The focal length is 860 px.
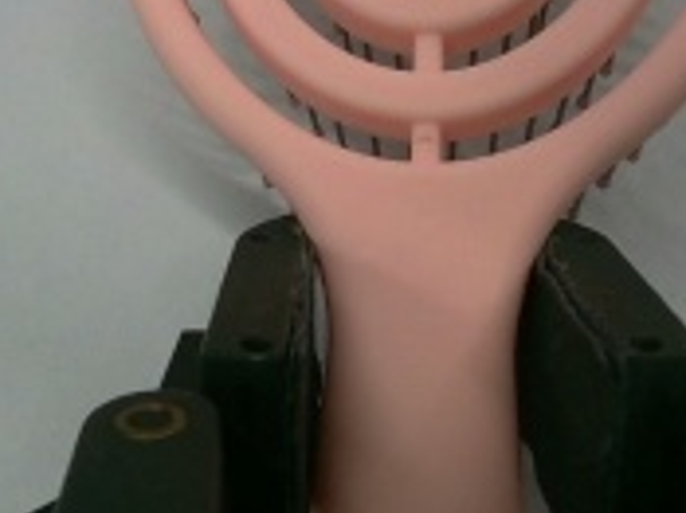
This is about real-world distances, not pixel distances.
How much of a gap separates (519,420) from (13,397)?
6.6 centimetres

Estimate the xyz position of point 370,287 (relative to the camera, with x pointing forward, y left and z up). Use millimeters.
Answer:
(84, -3, -3)

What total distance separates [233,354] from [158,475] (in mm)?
12

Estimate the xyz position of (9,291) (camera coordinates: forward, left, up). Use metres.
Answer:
(0.117, 0.046, -0.005)

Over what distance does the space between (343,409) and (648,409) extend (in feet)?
0.094

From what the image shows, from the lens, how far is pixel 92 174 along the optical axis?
120mm

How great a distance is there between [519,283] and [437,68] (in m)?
0.023

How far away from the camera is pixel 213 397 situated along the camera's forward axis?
0.070m

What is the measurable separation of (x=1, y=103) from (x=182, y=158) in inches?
1.15

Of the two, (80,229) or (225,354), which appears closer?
(225,354)

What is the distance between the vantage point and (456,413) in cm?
8.2

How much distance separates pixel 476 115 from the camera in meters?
0.085

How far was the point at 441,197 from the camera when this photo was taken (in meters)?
0.085

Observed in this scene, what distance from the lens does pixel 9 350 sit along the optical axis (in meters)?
0.115

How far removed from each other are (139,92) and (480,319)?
6.6 cm

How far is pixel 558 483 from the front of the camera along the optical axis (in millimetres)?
80

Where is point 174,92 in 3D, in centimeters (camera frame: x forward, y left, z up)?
(12.3, 2.4, 2.4)

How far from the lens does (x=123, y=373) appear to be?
11.2 centimetres

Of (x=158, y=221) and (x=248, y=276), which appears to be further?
(x=158, y=221)

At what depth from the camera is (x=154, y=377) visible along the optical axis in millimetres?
112
